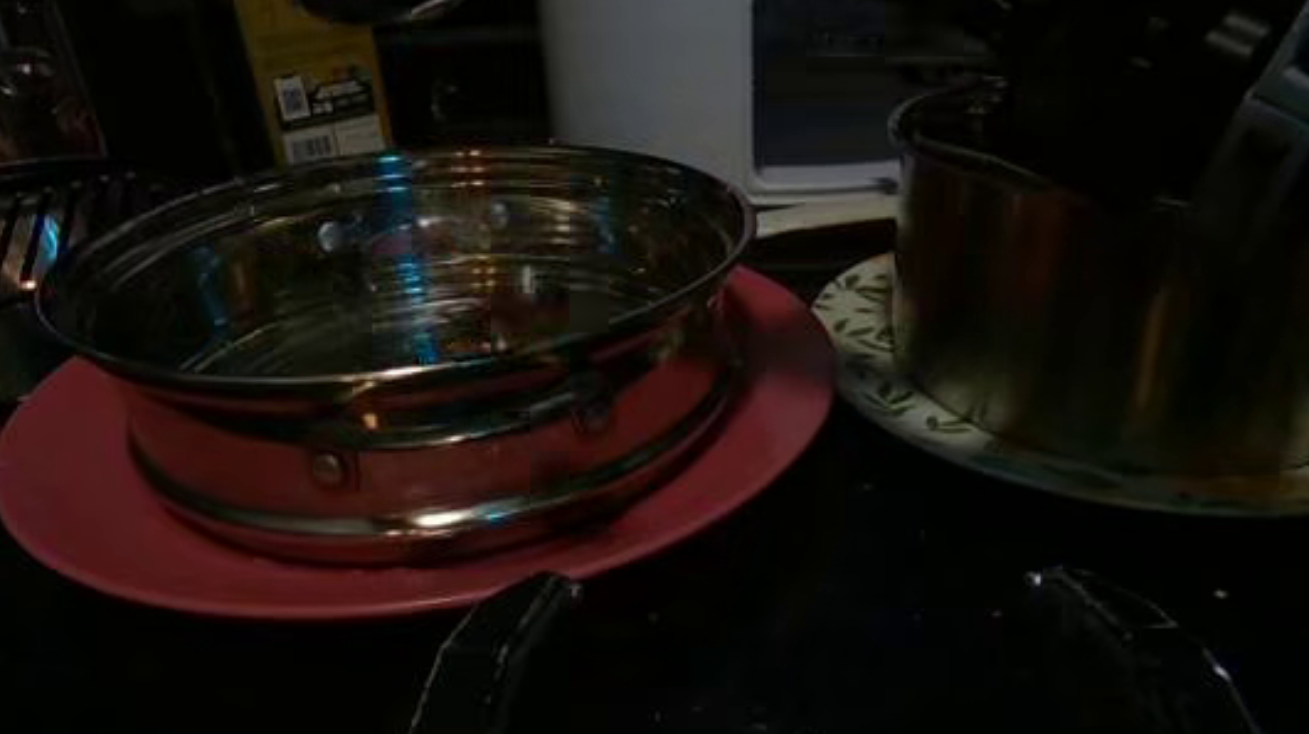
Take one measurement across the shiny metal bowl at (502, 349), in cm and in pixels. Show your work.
Physical span: about 13.3 cm
Edge pixels: (119, 377), (729, 334)
Apparent span = sqrt((729 - 119)^2 + (377 - 334)^2) = 612 px
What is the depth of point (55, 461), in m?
0.236
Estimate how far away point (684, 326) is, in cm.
22.9
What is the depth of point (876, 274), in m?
0.349
